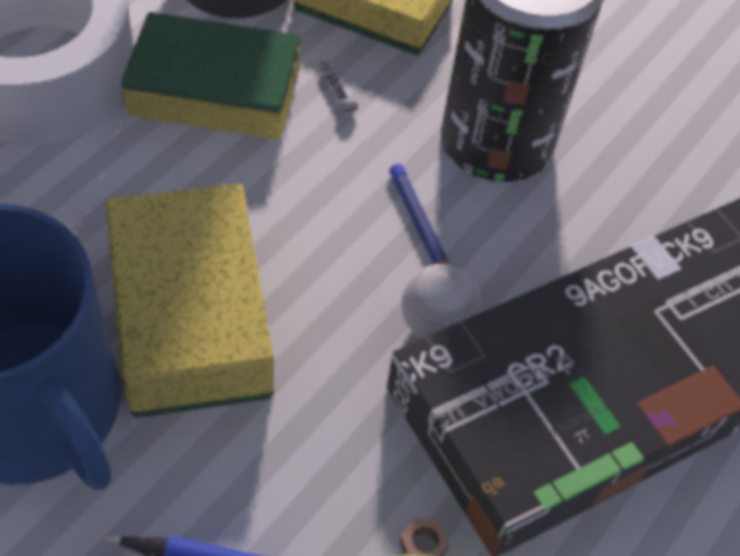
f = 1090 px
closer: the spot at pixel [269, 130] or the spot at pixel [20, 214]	the spot at pixel [20, 214]
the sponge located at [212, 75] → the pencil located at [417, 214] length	14.0 cm
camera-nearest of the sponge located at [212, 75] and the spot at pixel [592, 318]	the spot at pixel [592, 318]
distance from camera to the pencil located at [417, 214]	59.0 cm
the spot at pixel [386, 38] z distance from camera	66.8 cm
